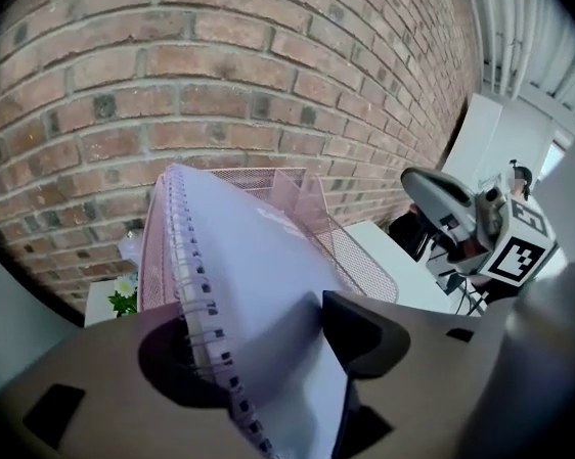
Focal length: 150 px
Compute the depth of the surface at 354,187 in camera coordinates. Round it. Write numbers in words.
Answer:
Fifty-four centimetres.
Quick one: depth of the surface at 300,103? Round it. Write numbers in words.
Answer:
Twenty-five centimetres.
Relative to the surface at 234,99, how far back does the surface at 272,168 sit? Round it. Write numbers in words.
Answer:
Twelve centimetres.
Can you tell how far the surface at 207,158 is from the camera? Round it. Write numbers in words.
Answer:
Twenty-four centimetres.
Along the viewing direction, how far away is the surface at 192,144? Round it. Write numbers in words.
Answer:
Twenty-one centimetres.
What's the camera's distance to the surface at 252,132? Round it. Write numbers in words.
Answer:
Twenty-five centimetres.
